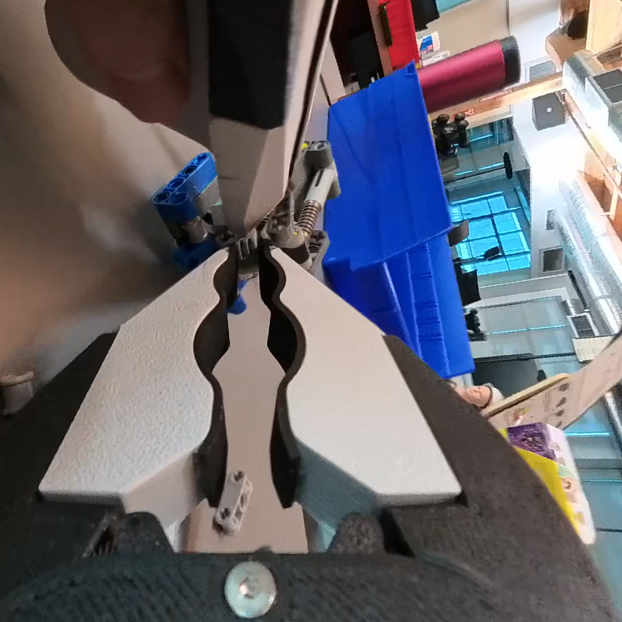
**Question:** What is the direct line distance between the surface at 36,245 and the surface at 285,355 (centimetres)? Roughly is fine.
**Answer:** 7 cm.

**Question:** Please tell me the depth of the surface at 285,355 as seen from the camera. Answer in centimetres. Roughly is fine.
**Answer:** 11 cm.

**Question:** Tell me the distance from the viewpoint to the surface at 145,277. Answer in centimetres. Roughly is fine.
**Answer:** 14 cm.

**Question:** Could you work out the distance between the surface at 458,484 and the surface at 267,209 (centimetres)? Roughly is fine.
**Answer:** 9 cm.

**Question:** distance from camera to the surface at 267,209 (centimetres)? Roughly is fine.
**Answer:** 13 cm.

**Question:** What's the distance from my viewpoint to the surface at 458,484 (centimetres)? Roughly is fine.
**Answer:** 7 cm.

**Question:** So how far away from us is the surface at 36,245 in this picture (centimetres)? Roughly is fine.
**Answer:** 10 cm.

